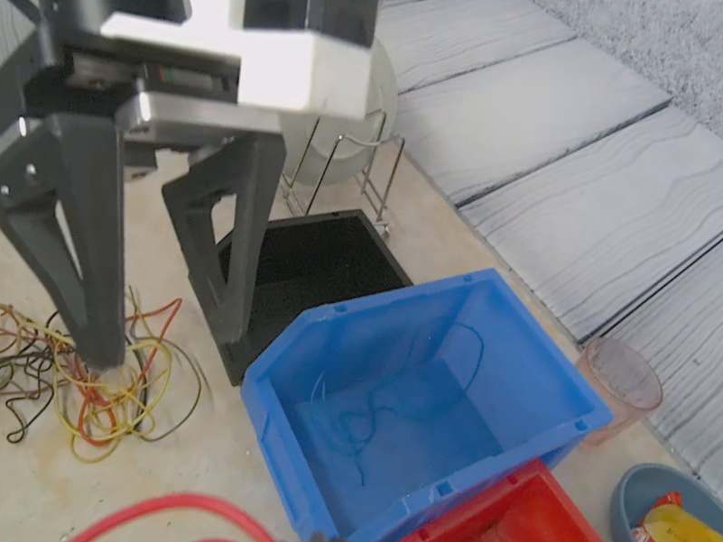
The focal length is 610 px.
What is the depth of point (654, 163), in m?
0.594
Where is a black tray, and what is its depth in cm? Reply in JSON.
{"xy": [328, 261], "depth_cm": 62.8}
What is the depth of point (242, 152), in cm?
23.8
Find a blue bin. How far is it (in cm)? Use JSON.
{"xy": [412, 389], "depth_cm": 55.9}
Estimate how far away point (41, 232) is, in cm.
21.7
